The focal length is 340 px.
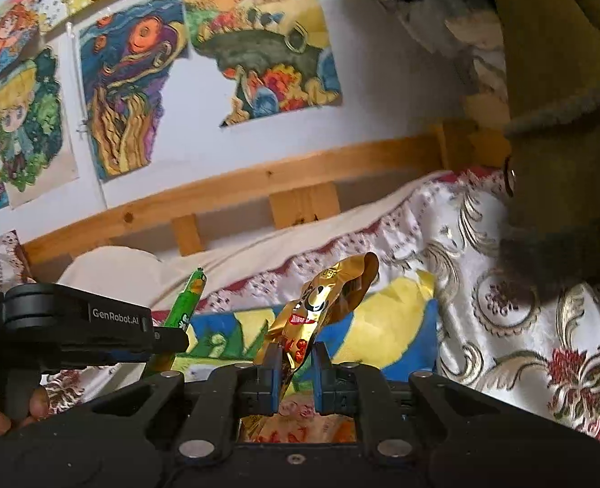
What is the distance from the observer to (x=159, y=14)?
53.5cm

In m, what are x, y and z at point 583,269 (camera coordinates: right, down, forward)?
(0.236, 0.015, 0.208)

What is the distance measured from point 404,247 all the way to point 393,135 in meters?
0.298

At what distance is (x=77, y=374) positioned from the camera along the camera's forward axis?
366mm

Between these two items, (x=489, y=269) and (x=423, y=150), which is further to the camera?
(x=423, y=150)

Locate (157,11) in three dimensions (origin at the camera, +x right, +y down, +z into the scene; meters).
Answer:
(-0.290, -0.489, 0.532)

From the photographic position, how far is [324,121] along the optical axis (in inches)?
24.20

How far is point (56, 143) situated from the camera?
0.597m

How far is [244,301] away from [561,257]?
379 mm

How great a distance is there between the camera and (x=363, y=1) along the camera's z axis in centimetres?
53.7

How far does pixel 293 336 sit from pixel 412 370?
162 millimetres

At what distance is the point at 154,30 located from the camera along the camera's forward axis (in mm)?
546

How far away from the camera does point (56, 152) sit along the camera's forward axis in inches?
23.77

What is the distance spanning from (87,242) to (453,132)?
739 mm

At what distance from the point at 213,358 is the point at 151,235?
326mm

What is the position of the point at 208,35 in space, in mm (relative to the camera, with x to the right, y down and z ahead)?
(-177, -413, 555)

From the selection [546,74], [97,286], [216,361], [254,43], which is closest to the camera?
[546,74]

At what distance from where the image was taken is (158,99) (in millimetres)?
592

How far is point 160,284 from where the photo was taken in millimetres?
523

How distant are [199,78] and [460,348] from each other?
2.042 feet

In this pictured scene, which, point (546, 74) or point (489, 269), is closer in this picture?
point (546, 74)

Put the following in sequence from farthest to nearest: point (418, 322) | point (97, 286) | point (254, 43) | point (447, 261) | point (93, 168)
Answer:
point (93, 168) → point (254, 43) → point (97, 286) → point (447, 261) → point (418, 322)
